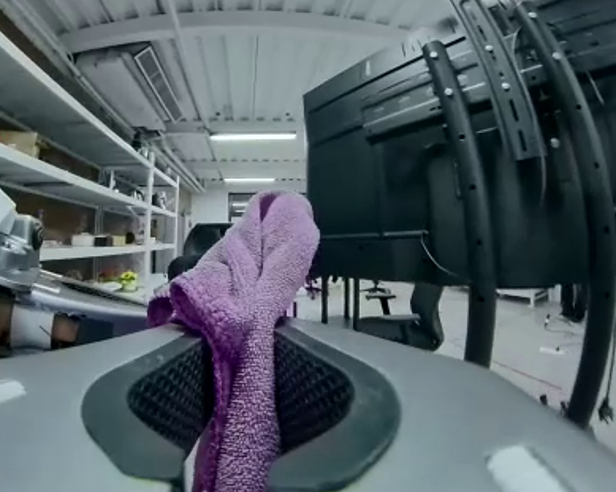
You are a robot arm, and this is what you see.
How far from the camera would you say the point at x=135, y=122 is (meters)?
The depth is 2.12 meters.
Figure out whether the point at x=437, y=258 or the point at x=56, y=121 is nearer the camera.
The point at x=437, y=258, it seems.
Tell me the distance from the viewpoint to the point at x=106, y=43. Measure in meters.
Roughly 1.00 meters from the viewpoint.
